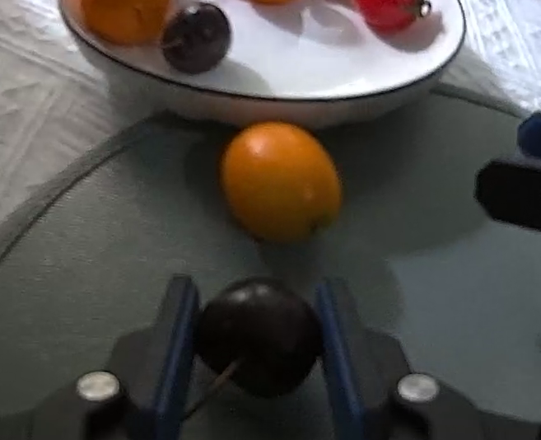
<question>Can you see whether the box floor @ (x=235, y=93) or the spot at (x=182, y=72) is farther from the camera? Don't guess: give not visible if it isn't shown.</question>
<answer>not visible</answer>
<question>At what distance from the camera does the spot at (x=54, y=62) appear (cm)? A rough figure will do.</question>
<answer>19 cm</answer>
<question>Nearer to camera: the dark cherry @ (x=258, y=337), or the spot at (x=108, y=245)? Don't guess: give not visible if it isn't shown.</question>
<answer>the dark cherry @ (x=258, y=337)</answer>
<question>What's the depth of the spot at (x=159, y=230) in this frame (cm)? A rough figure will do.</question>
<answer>15 cm</answer>
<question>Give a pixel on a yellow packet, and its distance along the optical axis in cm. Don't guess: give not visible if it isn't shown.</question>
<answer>not visible</answer>
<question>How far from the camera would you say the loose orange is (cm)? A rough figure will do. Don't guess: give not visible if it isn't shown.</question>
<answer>13 cm</answer>
